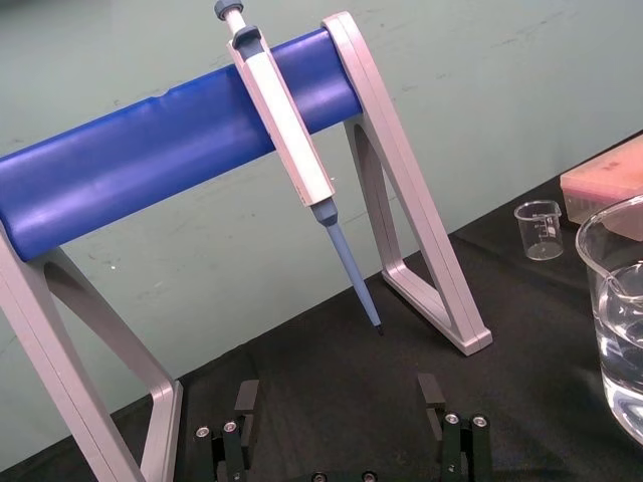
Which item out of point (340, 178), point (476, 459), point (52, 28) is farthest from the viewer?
point (340, 178)

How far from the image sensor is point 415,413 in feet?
0.896

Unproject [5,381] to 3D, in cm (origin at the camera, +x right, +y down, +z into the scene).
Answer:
(-51.8, 22.7, 64.1)

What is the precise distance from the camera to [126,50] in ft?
1.814

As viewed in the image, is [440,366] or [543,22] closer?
[440,366]

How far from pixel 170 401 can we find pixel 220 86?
289mm

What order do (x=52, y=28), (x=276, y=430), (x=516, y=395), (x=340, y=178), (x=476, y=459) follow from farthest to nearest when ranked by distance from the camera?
(x=340, y=178), (x=52, y=28), (x=276, y=430), (x=516, y=395), (x=476, y=459)

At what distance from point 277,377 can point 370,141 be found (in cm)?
22.4

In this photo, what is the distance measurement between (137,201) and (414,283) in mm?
252

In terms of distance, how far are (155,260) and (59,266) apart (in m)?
0.349

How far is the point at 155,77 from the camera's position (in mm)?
571

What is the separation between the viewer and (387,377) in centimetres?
31.2

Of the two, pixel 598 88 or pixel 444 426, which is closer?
pixel 444 426

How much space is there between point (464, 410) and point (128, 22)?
621 mm

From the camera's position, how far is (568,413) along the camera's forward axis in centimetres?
22.8

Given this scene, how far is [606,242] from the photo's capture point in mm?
191

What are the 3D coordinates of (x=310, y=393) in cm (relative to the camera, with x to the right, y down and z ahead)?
(-1.2, 12.6, 33.1)

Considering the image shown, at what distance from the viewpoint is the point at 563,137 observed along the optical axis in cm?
84.0

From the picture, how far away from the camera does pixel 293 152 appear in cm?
24.9

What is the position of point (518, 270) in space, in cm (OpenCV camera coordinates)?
(17.5, 2.7, 35.8)

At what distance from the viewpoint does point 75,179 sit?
0.266m

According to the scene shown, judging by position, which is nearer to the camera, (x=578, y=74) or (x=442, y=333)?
(x=442, y=333)

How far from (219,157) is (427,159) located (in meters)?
0.542
